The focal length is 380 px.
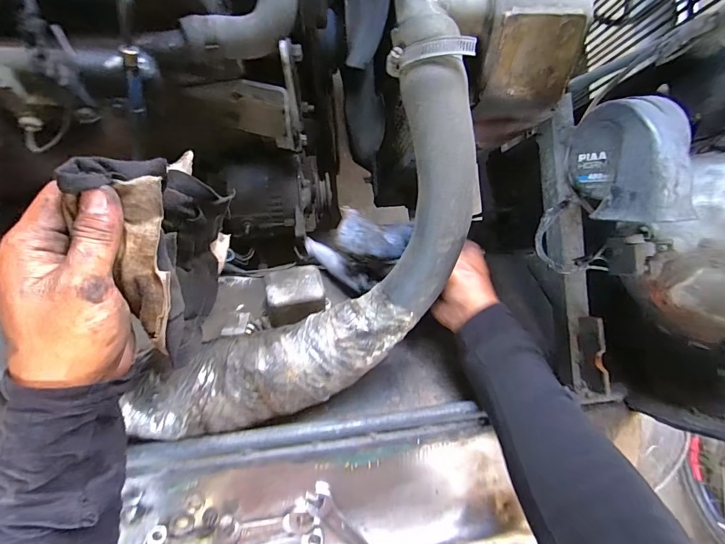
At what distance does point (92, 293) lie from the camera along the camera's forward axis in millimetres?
206

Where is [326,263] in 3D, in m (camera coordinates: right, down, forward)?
(-0.049, -0.012, 0.522)

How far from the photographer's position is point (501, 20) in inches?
11.47

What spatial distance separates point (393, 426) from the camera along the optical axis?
363 mm

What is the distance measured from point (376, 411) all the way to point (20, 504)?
0.928 feet

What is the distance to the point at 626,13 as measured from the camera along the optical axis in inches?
18.65

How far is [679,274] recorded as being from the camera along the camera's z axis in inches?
11.75

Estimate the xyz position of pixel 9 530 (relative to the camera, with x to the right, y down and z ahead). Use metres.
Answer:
(-0.189, 0.138, 0.203)

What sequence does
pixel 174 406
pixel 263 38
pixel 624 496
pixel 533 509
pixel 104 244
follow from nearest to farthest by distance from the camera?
pixel 104 244 → pixel 624 496 → pixel 533 509 → pixel 174 406 → pixel 263 38

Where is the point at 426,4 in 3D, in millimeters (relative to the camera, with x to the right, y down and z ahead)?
(49, -205, 289)

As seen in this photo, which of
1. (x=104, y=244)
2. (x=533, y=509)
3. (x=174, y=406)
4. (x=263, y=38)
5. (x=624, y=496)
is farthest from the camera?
(x=263, y=38)

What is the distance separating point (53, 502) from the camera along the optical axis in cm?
21.4

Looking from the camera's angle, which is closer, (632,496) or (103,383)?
(103,383)

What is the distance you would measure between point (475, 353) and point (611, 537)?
158 mm

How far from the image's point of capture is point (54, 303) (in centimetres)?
19.8

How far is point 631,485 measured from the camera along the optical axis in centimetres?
26.8

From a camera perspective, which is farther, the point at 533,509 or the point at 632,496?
the point at 533,509

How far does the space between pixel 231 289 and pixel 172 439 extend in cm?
21.3

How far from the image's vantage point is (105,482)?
0.787ft

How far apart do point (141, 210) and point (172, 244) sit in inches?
1.09

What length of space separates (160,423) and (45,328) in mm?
170

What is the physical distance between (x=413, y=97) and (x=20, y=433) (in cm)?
32.6

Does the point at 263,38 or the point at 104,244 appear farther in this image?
the point at 263,38
